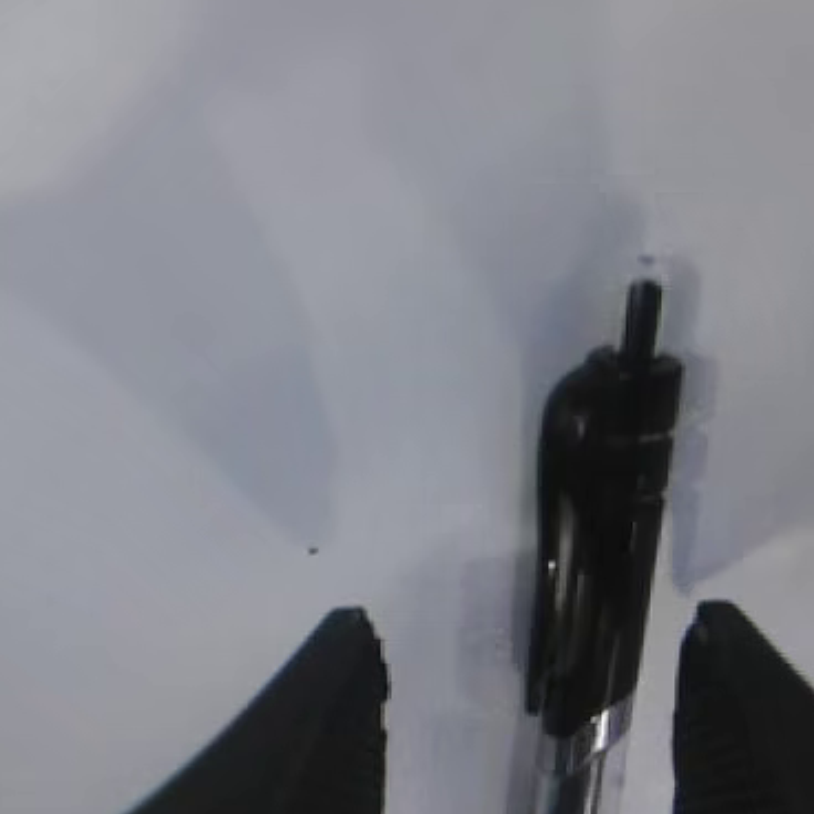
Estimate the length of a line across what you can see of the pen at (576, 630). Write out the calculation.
True size ≈ 1.3 cm
Edge pixels: (534, 624), (642, 640)
Size in the image = √((642 − 534)² + (640 − 624)²) = 109 px
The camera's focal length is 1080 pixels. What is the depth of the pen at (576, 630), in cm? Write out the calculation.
Depth = focal length × true size / size in the image = 1080 × 1.3 / 109 = 12.9 cm
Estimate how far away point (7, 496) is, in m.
0.129
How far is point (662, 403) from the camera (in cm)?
12.5
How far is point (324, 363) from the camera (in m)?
0.127
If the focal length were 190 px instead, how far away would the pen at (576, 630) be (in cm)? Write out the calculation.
Depth = focal length × true size / size in the image = 190 × 1.3 / 109 = 2.3 cm
